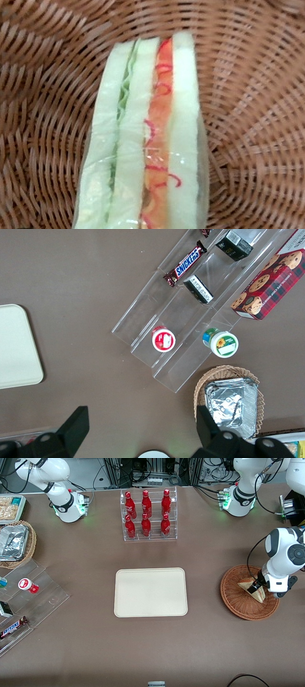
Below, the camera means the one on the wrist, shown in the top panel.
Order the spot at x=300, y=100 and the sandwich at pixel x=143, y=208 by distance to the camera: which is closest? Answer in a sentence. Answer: The sandwich at pixel x=143, y=208 is the nearer one.
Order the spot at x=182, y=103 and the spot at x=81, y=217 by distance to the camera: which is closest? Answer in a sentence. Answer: The spot at x=81, y=217 is the nearer one.
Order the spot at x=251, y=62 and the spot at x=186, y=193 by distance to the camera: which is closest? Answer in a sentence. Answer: The spot at x=186, y=193 is the nearer one.
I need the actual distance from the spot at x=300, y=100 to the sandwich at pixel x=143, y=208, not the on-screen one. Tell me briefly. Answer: Close to 123 mm.
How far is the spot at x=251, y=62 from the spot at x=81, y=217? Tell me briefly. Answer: Straight line: 130 mm.
